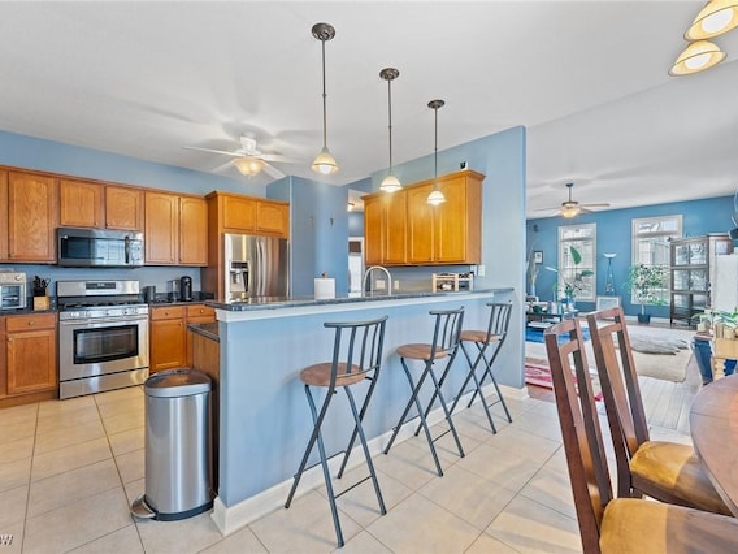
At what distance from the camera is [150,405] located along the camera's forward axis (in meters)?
1.80

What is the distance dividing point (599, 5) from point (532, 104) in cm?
115

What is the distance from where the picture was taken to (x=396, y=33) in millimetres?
2246

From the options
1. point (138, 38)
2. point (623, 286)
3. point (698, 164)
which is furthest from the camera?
point (623, 286)

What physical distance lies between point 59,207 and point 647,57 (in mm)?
5546

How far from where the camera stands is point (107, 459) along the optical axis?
235 cm

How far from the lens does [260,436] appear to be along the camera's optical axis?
187cm

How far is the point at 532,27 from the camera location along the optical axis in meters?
2.22

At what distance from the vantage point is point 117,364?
3744mm

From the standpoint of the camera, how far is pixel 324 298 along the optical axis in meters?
2.19

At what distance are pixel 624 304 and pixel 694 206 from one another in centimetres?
263

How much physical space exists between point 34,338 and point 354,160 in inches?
156

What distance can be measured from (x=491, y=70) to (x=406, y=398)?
259cm

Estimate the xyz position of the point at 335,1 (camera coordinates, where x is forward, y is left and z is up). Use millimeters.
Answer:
(1979, 192, 1553)

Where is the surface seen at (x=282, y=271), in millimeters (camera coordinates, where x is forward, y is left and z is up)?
(5137, 1287, 88)

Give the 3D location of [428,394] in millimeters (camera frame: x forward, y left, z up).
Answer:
(2997, -492, -994)

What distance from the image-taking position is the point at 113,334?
12.3 ft

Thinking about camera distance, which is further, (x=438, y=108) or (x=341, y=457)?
(x=438, y=108)

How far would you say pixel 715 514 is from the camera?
3.74 ft

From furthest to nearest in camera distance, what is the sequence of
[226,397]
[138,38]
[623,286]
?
[623,286] > [138,38] > [226,397]

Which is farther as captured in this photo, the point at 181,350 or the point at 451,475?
the point at 181,350

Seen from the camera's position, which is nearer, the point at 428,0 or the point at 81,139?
the point at 428,0

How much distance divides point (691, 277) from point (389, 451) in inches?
341
